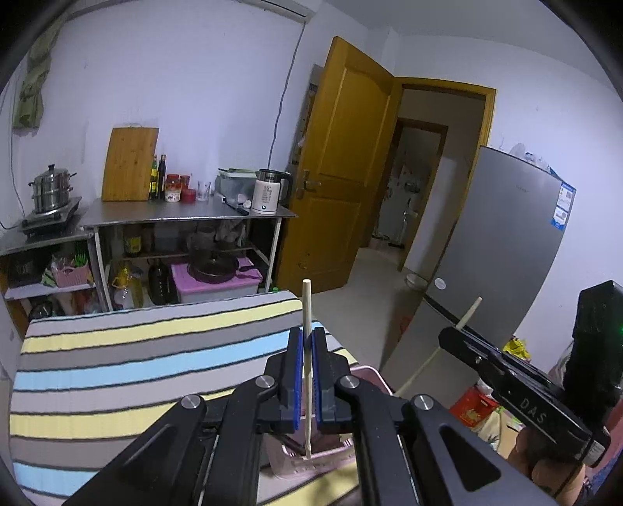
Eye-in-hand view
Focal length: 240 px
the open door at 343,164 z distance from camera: 60.1 in
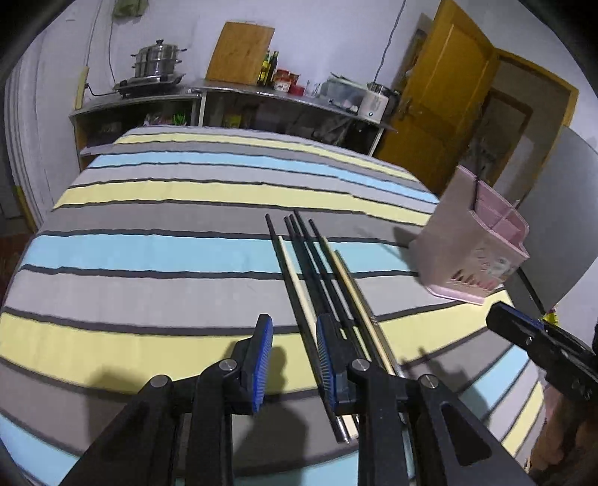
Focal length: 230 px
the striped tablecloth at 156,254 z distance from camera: 7.2 in
